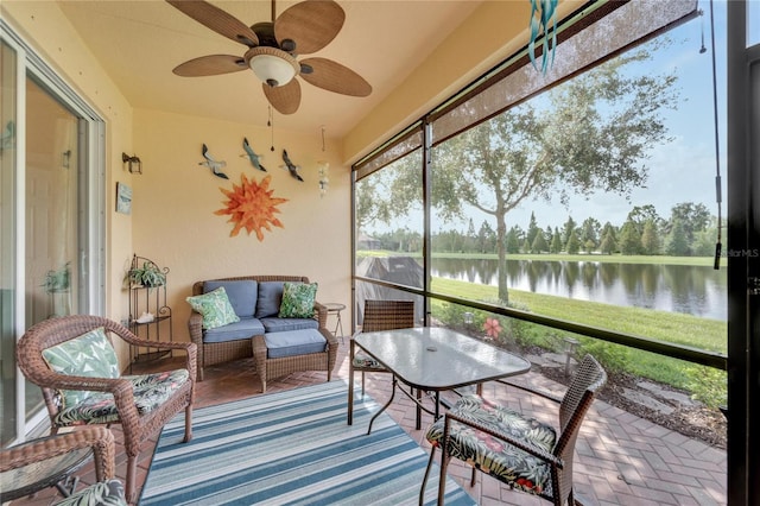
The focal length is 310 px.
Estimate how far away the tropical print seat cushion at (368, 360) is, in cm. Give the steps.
Endpoints: (354, 365), (384, 368)
Physical span ~ 23.8 cm
Span in the image = sqrt((384 - 354)**2 + (368 - 365)**2) = 30 px
Distance from the camera = focal length * physical span / span in the image = 310 * 23.8 / 30 = 245.9 cm
